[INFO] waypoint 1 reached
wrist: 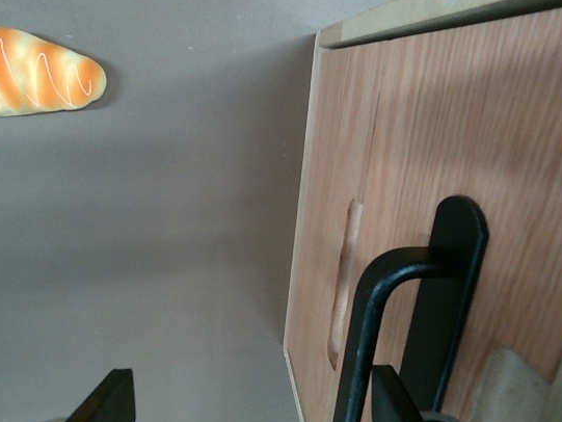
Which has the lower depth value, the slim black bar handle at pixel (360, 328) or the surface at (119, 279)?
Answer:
the slim black bar handle at pixel (360, 328)
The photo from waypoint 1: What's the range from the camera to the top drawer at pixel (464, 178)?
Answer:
about 146 mm
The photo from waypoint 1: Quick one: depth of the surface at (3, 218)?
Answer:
about 368 mm
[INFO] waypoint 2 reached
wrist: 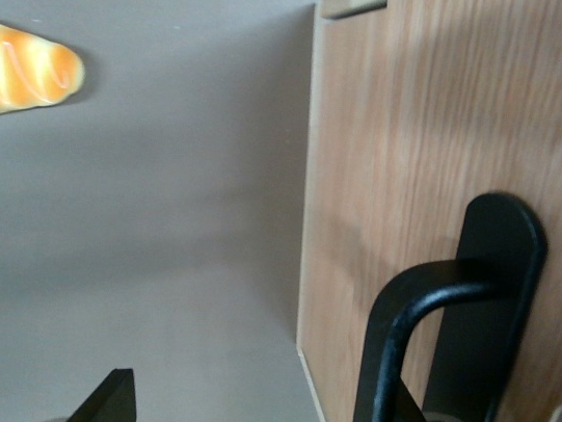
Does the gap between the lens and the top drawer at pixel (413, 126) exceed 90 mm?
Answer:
yes
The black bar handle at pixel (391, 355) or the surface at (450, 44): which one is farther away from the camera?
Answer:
the surface at (450, 44)
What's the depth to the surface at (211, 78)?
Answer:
about 327 mm
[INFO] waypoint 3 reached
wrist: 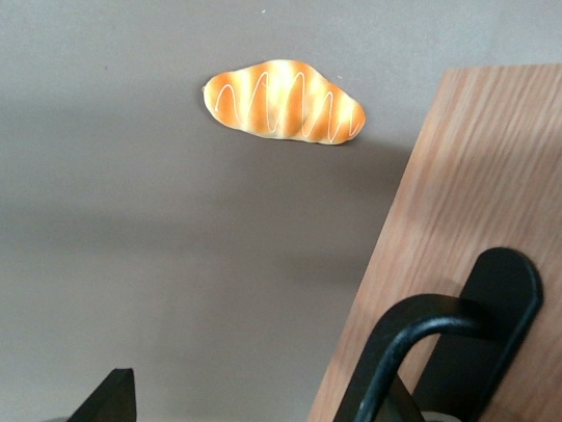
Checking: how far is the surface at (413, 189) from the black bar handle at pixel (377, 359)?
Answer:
about 88 mm
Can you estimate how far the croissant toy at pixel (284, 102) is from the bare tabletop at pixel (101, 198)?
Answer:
about 185 mm
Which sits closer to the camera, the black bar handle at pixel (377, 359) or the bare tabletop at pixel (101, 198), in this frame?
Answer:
the black bar handle
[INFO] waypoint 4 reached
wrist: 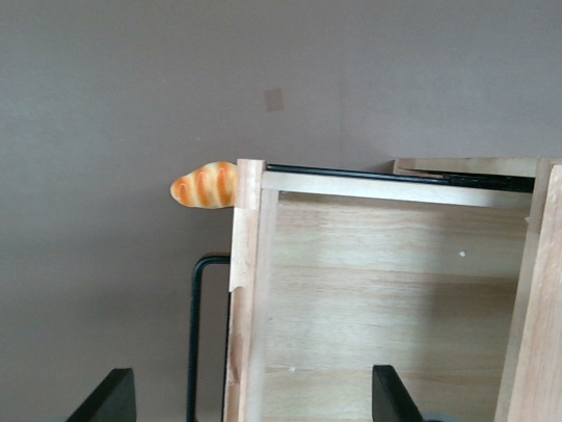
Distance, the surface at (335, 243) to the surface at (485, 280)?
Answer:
about 151 mm
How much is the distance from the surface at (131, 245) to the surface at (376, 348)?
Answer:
about 374 mm
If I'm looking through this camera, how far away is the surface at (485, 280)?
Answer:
about 386 mm
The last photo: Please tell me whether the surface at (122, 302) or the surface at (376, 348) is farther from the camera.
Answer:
the surface at (122, 302)
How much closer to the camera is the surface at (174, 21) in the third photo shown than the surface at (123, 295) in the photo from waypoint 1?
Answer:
86 mm
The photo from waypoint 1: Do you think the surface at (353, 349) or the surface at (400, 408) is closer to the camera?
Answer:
the surface at (400, 408)
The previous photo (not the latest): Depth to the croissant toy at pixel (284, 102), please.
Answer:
about 316 mm
